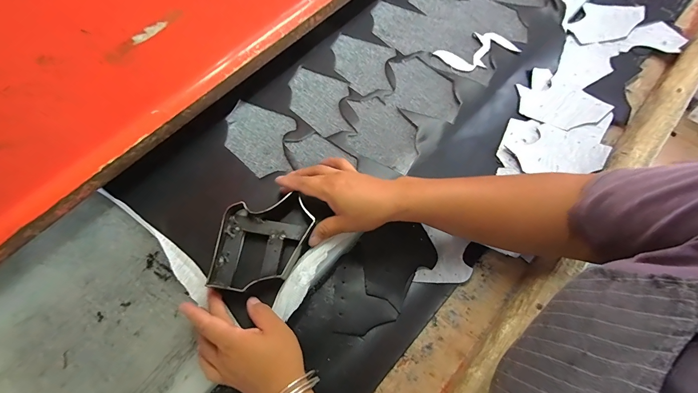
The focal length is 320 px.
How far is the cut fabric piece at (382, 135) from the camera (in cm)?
49.1
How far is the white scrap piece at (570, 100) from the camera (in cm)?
52.1
